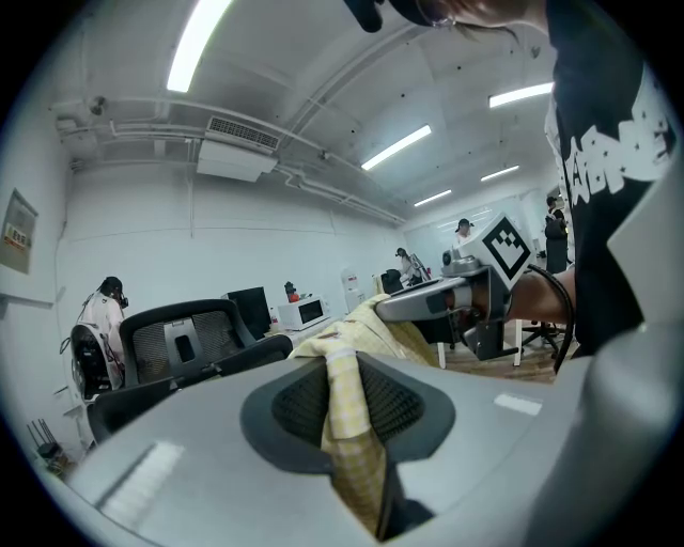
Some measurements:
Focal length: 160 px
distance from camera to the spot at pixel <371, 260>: 441.8 centimetres
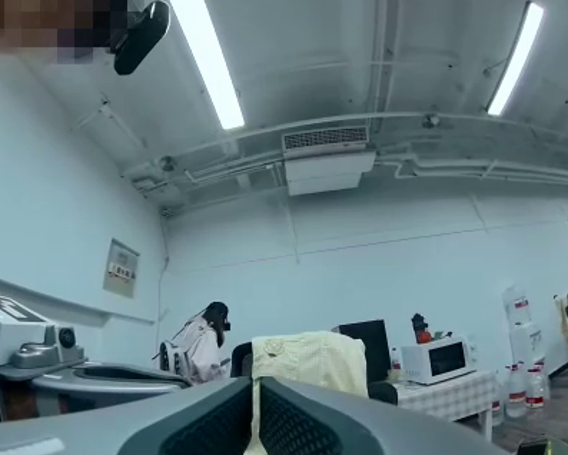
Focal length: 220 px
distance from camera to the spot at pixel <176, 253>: 275.6 centimetres
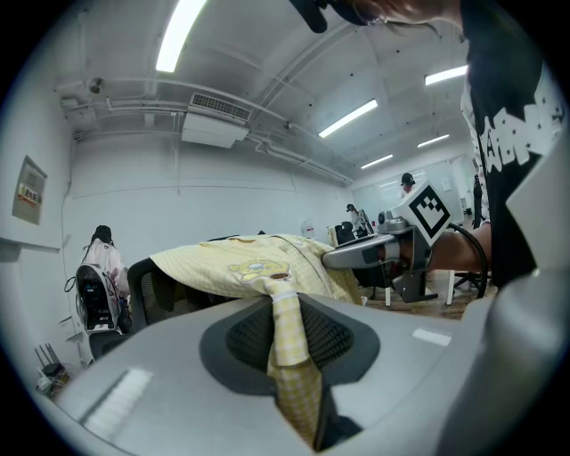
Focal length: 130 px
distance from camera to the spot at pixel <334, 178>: 474.1 centimetres
